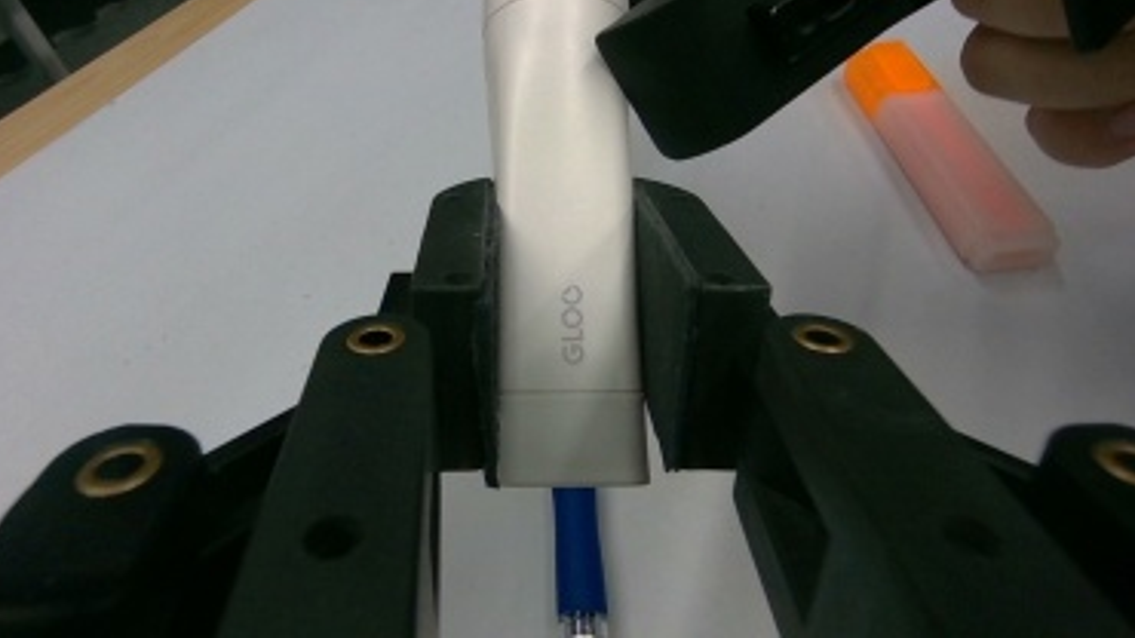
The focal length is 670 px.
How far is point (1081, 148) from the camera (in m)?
0.151
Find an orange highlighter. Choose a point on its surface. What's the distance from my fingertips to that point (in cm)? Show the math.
Where the fingertips would meet: at (574, 282), depth ~ 11.2 cm
Orange highlighter: at (949, 157), depth ~ 22.8 cm
Ahead = object depth - fingertip depth = 22.8 - 11.2 = 11.6 cm
Right of the fingertips ~ 14.0 cm
Down from the fingertips ~ -4.1 cm
Straight-line distance = sqrt(ahead**2 + right**2 + down**2) = sqrt(11.6**2 + 14.0**2 + (-4.1)**2) = 18.6 cm
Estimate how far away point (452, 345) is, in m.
0.079
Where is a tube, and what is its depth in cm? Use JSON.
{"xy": [562, 210], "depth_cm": 9.1}
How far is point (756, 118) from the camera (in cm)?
9.6
